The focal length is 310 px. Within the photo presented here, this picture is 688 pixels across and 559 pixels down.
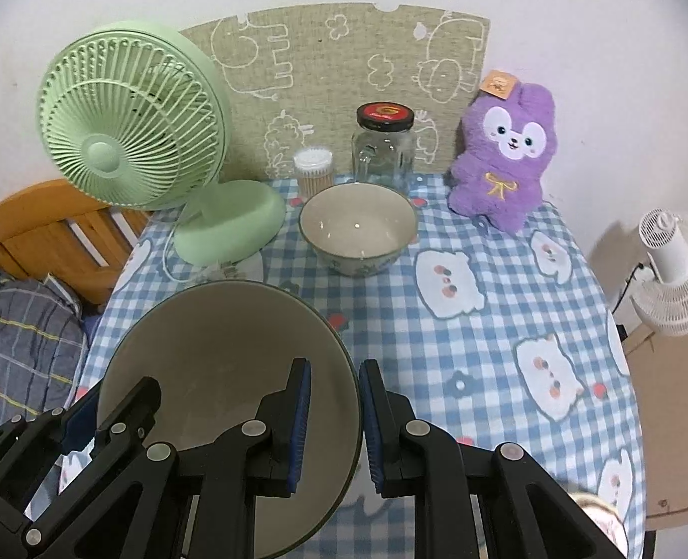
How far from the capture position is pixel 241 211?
41.4 cm

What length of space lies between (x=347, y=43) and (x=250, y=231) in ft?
0.94

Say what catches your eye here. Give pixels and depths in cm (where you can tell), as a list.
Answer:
- cotton-swab tub [314, 170]: 39.3 cm
- glass jar [382, 152]
- purple plush toy [506, 156]: 33.7 cm
- green desk fan [135, 148]: 19.3 cm
- white floor fan [677, 277]

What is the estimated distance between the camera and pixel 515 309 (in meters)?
0.33

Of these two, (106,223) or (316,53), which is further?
(106,223)

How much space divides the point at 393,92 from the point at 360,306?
29.9 cm

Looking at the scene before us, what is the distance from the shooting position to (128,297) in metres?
0.35

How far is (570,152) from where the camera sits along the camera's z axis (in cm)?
41.2

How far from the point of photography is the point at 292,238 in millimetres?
401

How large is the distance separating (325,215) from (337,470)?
297 mm

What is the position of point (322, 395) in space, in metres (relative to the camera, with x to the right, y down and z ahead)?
(-0.009, 0.049, 0.125)

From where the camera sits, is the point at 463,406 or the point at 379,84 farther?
the point at 379,84

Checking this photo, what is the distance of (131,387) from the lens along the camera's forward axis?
12.1 centimetres

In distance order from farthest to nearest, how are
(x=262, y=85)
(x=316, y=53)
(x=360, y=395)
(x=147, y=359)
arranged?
(x=262, y=85) > (x=316, y=53) > (x=147, y=359) > (x=360, y=395)

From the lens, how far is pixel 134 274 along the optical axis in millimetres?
378

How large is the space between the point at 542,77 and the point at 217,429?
56.2 cm

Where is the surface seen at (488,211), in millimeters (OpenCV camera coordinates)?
(202, -97, 392)

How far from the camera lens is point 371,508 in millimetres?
212
